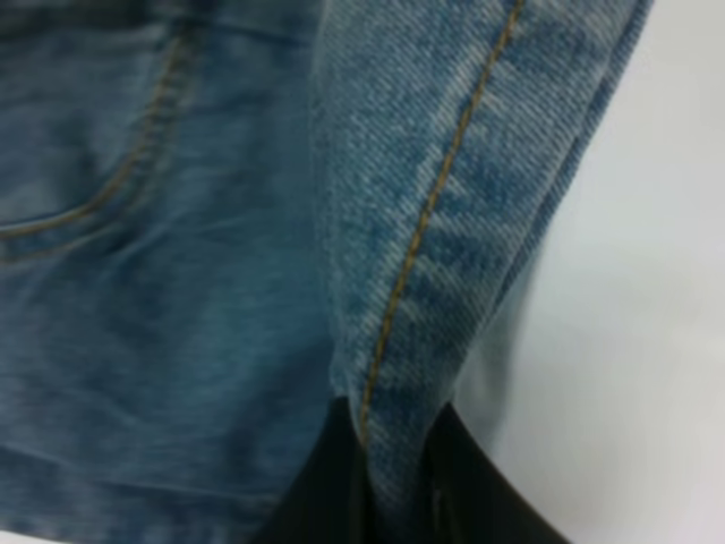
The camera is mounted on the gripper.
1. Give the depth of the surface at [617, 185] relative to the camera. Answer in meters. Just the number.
0.313
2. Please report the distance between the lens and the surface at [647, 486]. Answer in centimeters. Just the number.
33.5
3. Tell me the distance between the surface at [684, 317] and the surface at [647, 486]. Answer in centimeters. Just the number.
8.3
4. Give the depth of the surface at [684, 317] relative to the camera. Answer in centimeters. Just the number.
33.4
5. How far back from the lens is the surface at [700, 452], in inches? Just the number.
13.6
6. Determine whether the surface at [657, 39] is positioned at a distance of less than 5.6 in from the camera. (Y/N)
N
